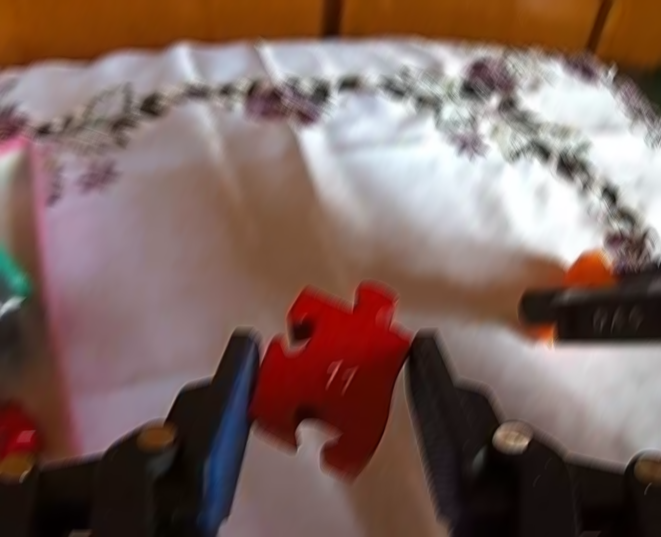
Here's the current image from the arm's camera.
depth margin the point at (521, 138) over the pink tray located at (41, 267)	16.9 centimeters
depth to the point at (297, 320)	12.1 centimeters
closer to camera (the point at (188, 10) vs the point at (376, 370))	The point at (376, 370)
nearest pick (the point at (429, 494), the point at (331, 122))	The point at (429, 494)
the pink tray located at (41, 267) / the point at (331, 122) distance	22.4 centimeters
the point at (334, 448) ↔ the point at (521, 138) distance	32.6 centimeters
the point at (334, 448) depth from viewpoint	10.7 centimeters
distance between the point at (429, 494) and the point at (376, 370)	9.8 centimeters
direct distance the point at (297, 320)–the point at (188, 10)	42.1 centimeters
